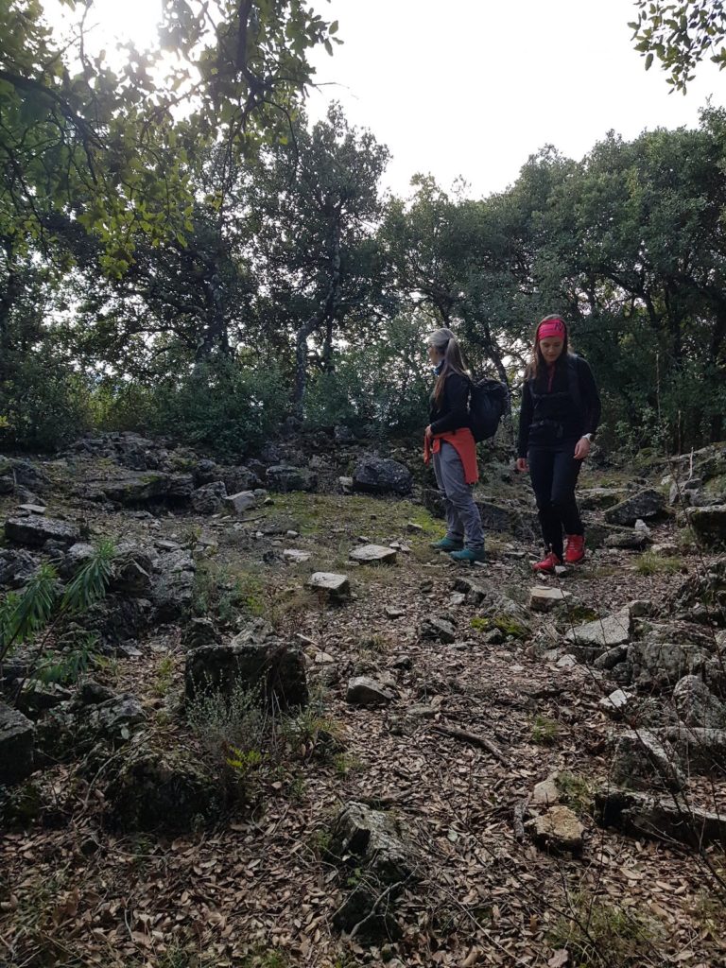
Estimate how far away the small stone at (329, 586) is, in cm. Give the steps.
Edge pixels: (307, 581), (350, 591)
True size: about 37.3 cm
Apparent size = sqrt((350 - 307)^2 + (591 - 581)^2) = 44 px
Focal length: about 550 px
Depth = focal length * true size / apparent size = 550 * 37.3 / 44 = 466.2 cm
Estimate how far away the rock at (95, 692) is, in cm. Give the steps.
Edge pixels: (77, 693), (113, 693)
True size: about 18.3 cm
Apparent size = 113 - 77 = 36 px
Depth = focal length * true size / apparent size = 550 * 18.3 / 36 = 279.6 cm
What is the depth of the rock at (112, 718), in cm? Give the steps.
Edge pixels: (87, 718), (146, 718)
True size: about 27.2 cm
Apparent size = 146 - 87 = 59 px
Depth = focal length * true size / apparent size = 550 * 27.2 / 59 = 253.6 cm
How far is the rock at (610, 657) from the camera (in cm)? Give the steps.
Edge pixels: (596, 667), (627, 646)
True size: about 21.5 cm
Apparent size = sqrt((627 - 596)^2 + (667 - 646)^2) = 37 px
Depth = focal length * true size / apparent size = 550 * 21.5 / 37 = 319.6 cm
